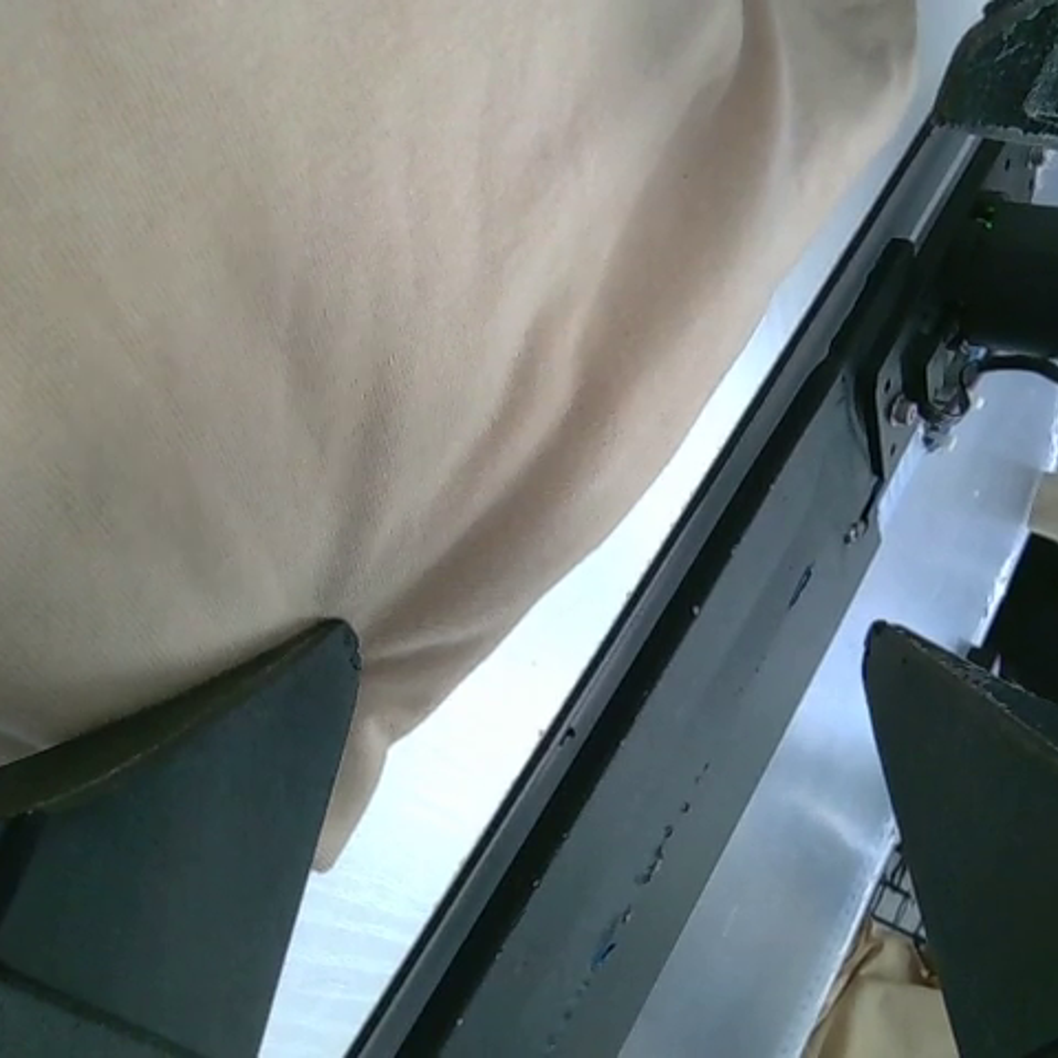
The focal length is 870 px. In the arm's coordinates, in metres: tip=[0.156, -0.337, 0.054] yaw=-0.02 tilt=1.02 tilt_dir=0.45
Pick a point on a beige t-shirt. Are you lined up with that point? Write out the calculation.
Beige t-shirt: at (322, 307)
Going straight down, the gripper lands at: (438, 579)
Offset right in the picture ≈ -0.017 m
Offset up in the picture ≈ 0.056 m
Picture right, in the arm's axes = (cos(yaw), sin(yaw)) = (cos(-0.02), sin(-0.02)) = (1.000, -0.020)
Picture up, in the arm's axes = (-sin(yaw), cos(yaw)) = (0.020, 1.000)
Move = offset right · picture right + offset up · picture up = -0.017 · (1.000, -0.020) + 0.056 · (0.020, 1.000) = (-0.016, 0.056) m
Goal = tip + move = (0.156, -0.337) + (-0.016, 0.056) = (0.140, -0.281) m
Length of the move = √((-0.016)² + 0.056²) = 0.058 m
Lined up (within 0.02 m)? 0.058 ≥ 0.02, so no
